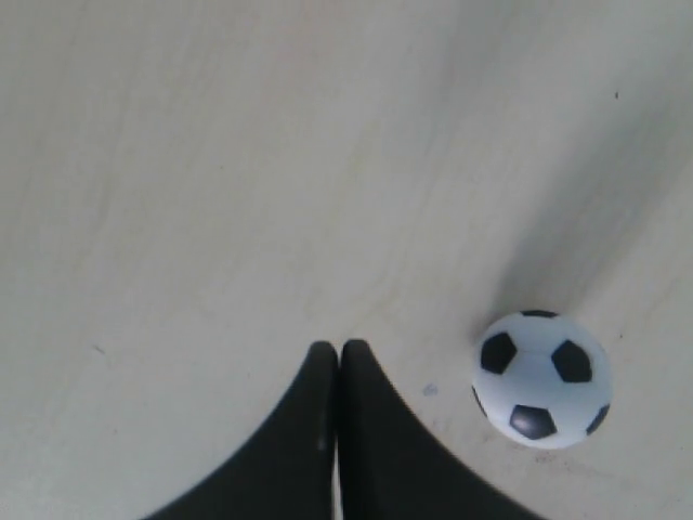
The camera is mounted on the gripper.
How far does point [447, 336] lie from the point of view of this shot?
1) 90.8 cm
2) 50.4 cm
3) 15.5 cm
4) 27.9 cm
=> 3)
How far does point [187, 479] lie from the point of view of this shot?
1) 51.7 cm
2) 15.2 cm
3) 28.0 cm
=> 2)
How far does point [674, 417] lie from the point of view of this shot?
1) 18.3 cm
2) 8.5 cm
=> 1)
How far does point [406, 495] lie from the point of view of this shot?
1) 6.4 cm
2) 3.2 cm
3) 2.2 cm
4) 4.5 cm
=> 1)
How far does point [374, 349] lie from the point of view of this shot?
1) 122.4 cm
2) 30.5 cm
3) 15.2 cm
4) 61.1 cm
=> 3)
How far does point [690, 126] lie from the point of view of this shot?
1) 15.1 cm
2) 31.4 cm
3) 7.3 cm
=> 1)
